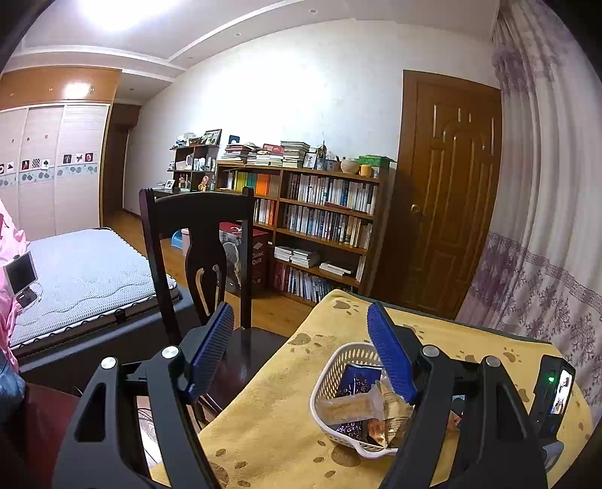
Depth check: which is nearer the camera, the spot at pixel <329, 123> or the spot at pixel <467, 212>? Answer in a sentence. The spot at pixel <467, 212> is nearer the lens.
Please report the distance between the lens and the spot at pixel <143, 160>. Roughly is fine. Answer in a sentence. The camera is 3.6 m from the spot at pixel <143, 160>.
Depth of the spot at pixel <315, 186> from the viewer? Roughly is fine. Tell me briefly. Estimated at 1.8 m.
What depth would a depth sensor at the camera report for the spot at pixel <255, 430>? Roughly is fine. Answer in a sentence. Its depth is about 0.2 m.
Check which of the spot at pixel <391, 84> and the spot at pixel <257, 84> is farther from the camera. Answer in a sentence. The spot at pixel <257, 84> is more distant.
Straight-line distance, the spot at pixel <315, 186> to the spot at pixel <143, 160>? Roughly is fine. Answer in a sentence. I'd say 3.9 m.
